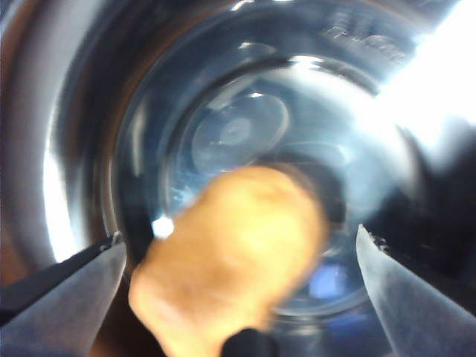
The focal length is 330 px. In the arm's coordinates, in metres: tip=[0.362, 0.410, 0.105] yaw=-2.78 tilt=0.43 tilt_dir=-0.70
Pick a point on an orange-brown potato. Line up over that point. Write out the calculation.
Orange-brown potato: at (230, 253)
Going straight down, the gripper lands at: (243, 242)
Gap right in the picture ≈ -0.002 m
Gap up in the picture ≈ -0.002 m
Picture right, in the arm's axes = (cos(yaw), sin(yaw)) = (cos(-2.78), sin(-2.78)) = (-0.935, -0.354)
Picture up, in the arm's axes = (-sin(yaw), cos(yaw)) = (0.354, -0.935)
Move = gap right * picture right + gap up * picture up = -0.002 * (-0.935, -0.354) + (-0.002) * (0.354, -0.935) = (0.001, 0.003) m
Target = tip + move = (0.362, 0.410) + (0.001, 0.003) = (0.363, 0.413) m
Length of the move = sqrt(0.001^2 + 0.003^2) = 0.003 m
Lined up already (within 0.02 m)? 0.003 < 0.02, so yes
